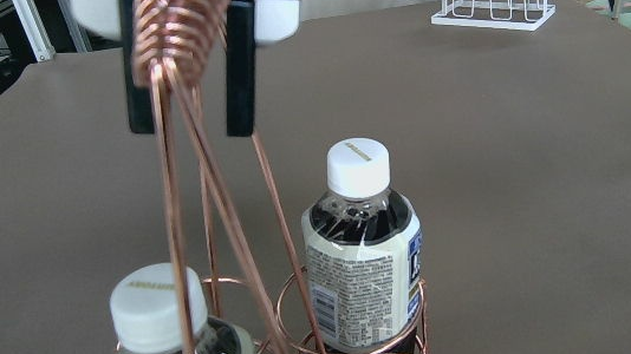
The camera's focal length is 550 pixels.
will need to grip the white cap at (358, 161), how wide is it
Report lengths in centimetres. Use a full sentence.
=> Width-wise, the white cap at (358, 161) comes in at 3.0 cm.
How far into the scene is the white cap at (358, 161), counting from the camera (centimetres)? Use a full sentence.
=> The white cap at (358, 161) sits 25.7 cm from the camera.
